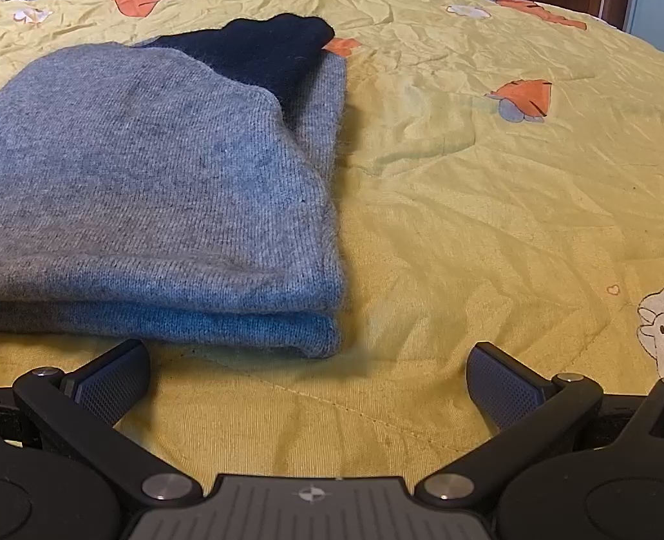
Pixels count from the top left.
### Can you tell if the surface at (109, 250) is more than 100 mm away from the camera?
Yes

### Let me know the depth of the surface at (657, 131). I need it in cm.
~30.4 cm

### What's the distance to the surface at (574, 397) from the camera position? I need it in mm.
~81 mm

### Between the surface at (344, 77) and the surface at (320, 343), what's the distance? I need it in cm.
~17.2 cm

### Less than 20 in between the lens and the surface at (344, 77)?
Yes

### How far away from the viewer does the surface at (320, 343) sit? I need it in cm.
~14.5 cm

